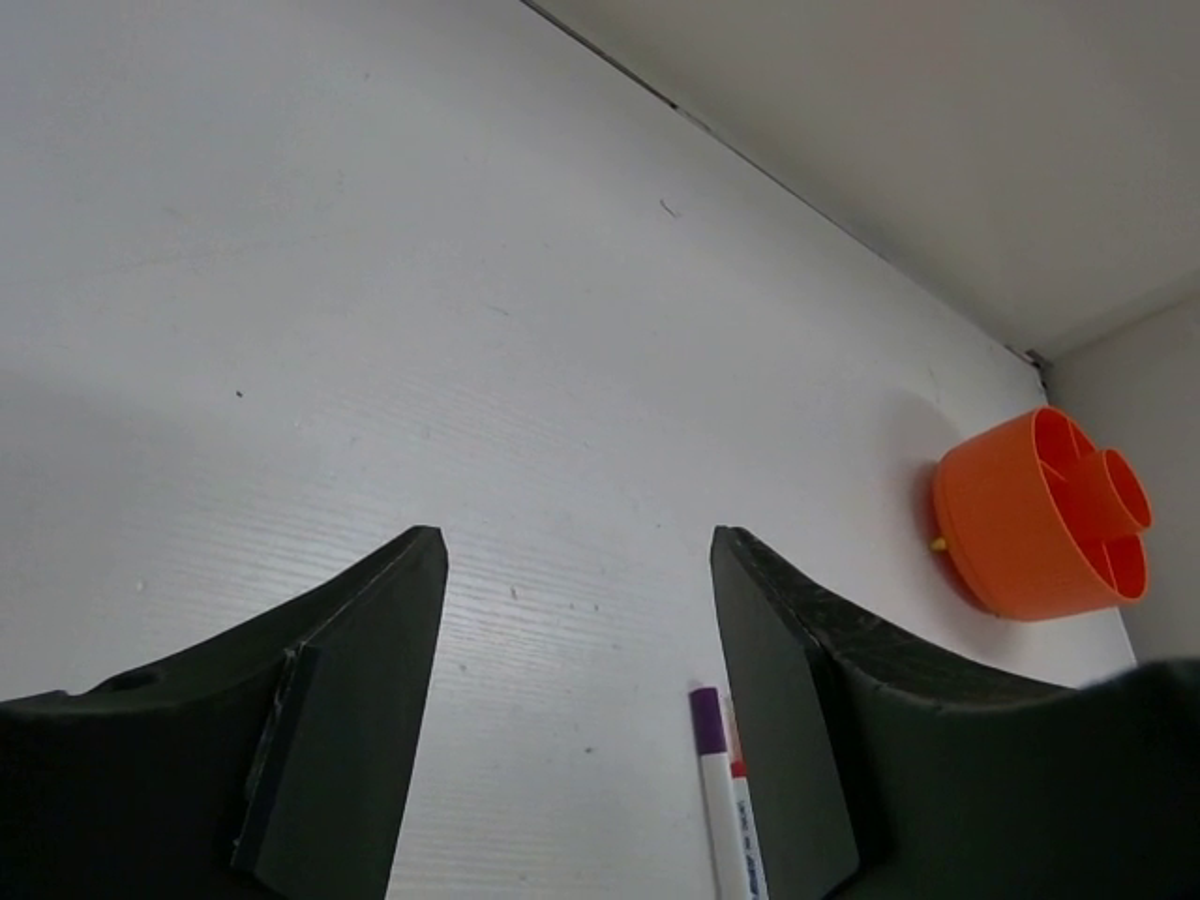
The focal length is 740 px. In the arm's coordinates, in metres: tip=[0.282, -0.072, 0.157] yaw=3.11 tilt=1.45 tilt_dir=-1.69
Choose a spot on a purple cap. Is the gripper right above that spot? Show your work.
Purple cap: at (705, 702)
Where the gripper would land: (333, 687)
Offset right in the image ≈ 0.174 m
Offset up in the image ≈ 0.015 m (measured in the arm's xy plane; from this camera angle, the point appears below the landing spot)
Image right, in the arm's axes = (cos(yaw), sin(yaw)) = (cos(3.11), sin(3.11)) = (-1.000, 0.032)
Image up, in the arm's axes = (-sin(yaw), cos(yaw)) = (-0.032, -1.000)
Move = offset right × image right + offset up × image up = 0.174 × (-1.000, 0.032) + 0.015 × (-0.032, -1.000) = (-0.174, -0.009) m
Target = tip + move = (0.282, -0.072) + (-0.174, -0.009) = (0.108, -0.081) m
Distance to move = √((-0.174)² + (-0.009)²) = 0.174 m
Lined up (within 0.02 m)? 0.174 ≥ 0.02, so no
